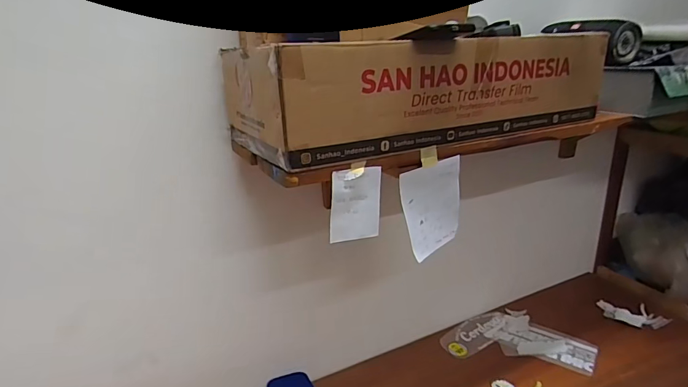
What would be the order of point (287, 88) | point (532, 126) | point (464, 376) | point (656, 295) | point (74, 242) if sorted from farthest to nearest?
point (656, 295)
point (464, 376)
point (74, 242)
point (532, 126)
point (287, 88)

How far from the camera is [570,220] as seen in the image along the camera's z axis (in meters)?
1.411

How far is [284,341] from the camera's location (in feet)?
3.464

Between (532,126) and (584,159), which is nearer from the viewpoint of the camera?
(532,126)

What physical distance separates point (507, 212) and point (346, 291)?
0.665 m

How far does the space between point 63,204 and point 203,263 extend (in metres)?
0.304

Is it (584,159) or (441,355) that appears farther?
(584,159)

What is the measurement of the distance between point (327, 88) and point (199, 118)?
0.461 metres

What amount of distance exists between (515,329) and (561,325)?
15.3 centimetres

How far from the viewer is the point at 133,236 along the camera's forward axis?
91.5 centimetres

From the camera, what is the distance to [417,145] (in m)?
0.622

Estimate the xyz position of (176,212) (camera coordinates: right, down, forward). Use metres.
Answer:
(-0.371, 0.041, 0.938)

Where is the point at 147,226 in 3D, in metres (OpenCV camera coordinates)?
(-0.427, 0.072, 0.922)

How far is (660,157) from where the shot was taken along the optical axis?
1.328 meters

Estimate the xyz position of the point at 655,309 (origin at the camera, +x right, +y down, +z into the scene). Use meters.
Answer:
(0.959, 0.356, 1.302)

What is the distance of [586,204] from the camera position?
1.408m

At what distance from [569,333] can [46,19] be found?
1.438m

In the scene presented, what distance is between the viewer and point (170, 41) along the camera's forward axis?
817 millimetres

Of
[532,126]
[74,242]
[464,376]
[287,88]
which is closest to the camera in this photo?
[287,88]

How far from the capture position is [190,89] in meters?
0.864

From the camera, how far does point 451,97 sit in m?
0.625

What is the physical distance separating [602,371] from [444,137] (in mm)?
853

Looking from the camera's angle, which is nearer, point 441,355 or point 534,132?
point 534,132
